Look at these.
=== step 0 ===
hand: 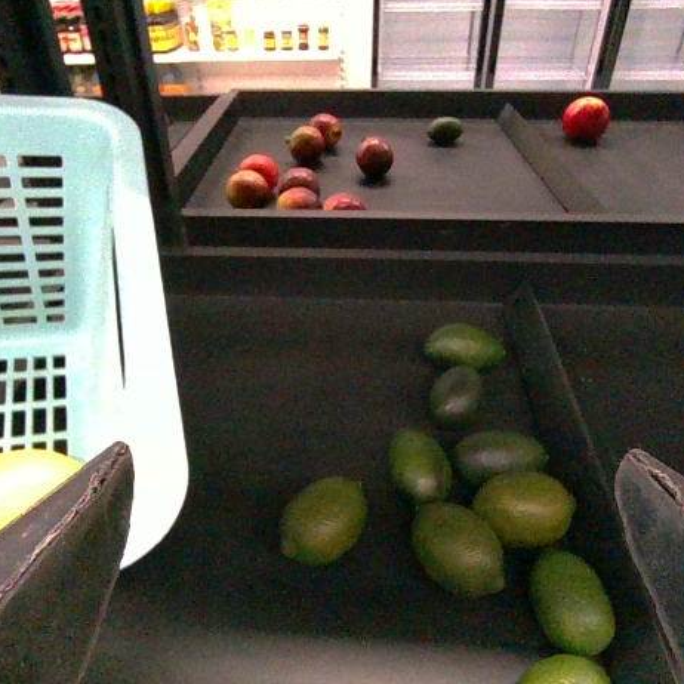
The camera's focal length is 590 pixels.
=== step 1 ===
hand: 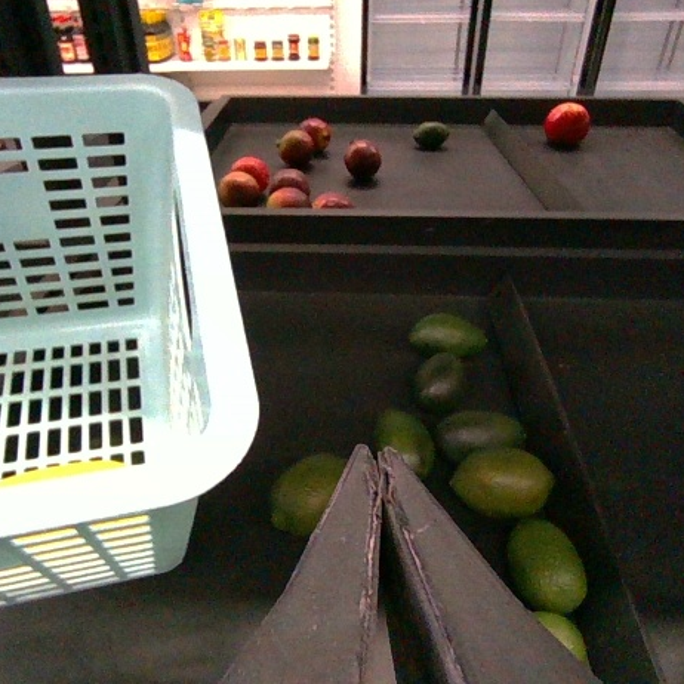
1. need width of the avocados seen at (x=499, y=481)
83 millimetres
